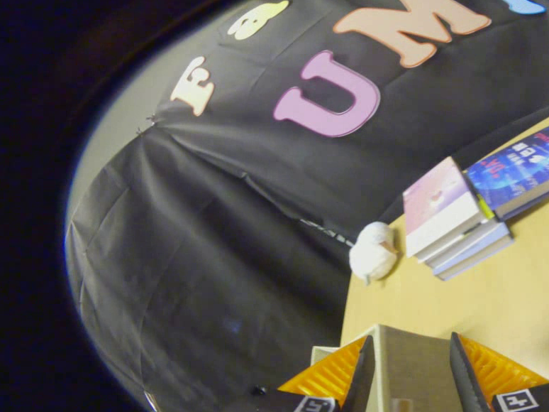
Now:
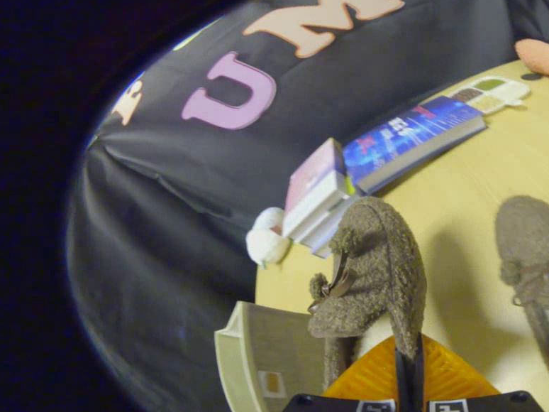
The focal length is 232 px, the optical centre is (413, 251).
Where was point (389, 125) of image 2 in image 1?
[515, 150]
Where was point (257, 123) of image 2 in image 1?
[358, 132]
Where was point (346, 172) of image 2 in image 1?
[478, 195]
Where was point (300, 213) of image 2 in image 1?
[431, 233]
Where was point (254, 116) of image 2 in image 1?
[356, 125]
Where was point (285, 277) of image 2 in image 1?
[389, 295]
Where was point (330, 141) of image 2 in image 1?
[449, 159]
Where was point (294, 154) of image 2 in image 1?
[396, 169]
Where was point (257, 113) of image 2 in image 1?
[359, 122]
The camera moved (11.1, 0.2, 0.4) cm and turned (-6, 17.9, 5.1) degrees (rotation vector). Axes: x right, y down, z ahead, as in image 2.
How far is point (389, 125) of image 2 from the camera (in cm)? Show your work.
Match in image 1: (515, 150)
Lens distortion: too large to triangulate
Depth by eye ≈ 44.1 cm
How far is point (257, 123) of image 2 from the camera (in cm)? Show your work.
Match in image 1: (358, 132)
Lens distortion: too large to triangulate
Depth by eye ≈ 53.2 cm
